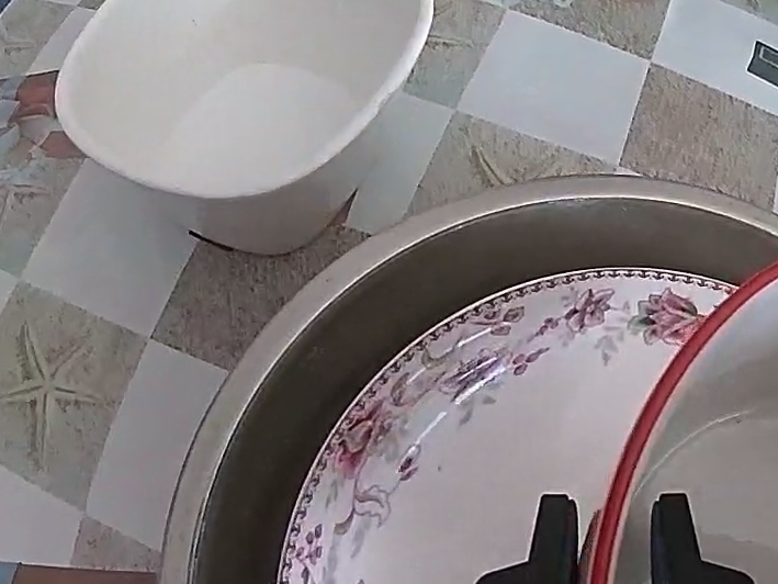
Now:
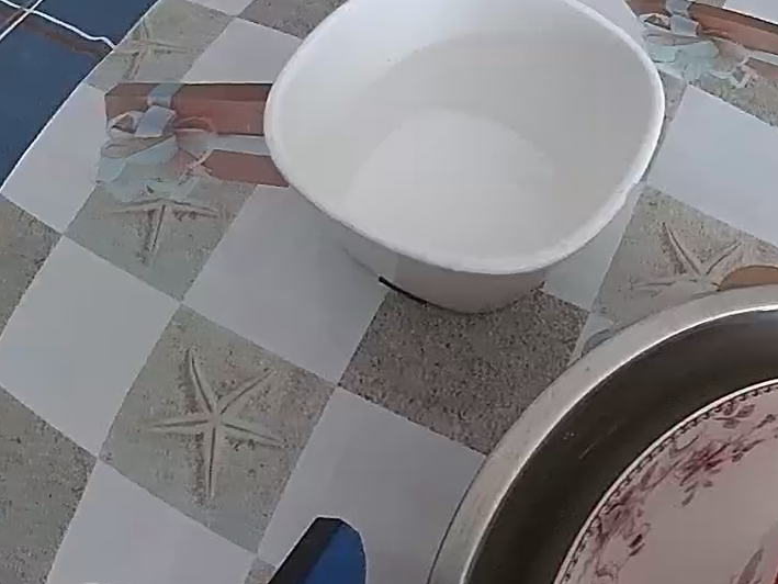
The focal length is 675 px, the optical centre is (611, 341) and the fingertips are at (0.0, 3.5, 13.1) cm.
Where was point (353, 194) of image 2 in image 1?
[151, 152]
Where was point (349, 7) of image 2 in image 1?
out of view
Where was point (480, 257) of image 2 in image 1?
[242, 184]
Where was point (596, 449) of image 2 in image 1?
[356, 370]
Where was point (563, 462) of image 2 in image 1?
[325, 388]
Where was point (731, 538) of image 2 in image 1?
[531, 464]
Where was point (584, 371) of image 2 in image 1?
[325, 281]
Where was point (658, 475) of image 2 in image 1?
[416, 389]
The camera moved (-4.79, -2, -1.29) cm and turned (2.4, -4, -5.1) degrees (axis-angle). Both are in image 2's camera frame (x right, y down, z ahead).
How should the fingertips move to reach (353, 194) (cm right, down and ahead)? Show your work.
Match in image 1: (151, 152)
Lens distortion: too large to triangulate
Estimated depth: about 22.7 cm
Right of the camera: about -9.3 cm
Down from the camera: about -5.3 cm
Offset = (right, down, depth) - fingertips = (-9.3, -5.3, 22.7) - (0.0, 3.5, 13.1) = (-9.3, -8.8, 9.6) cm
Would closing now pinch that exact spot? no
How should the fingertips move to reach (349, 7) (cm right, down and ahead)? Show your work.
Match in image 1: out of view, so can't triangulate
Estimated depth: about 18.2 cm
Right of the camera: about -8.2 cm
Down from the camera: about -10.5 cm
Offset = (right, down, depth) - fingertips = (-8.2, -10.5, 18.2) - (0.0, 3.5, 13.1) = (-8.2, -14.0, 5.1) cm
Would closing now pinch that exact spot? no
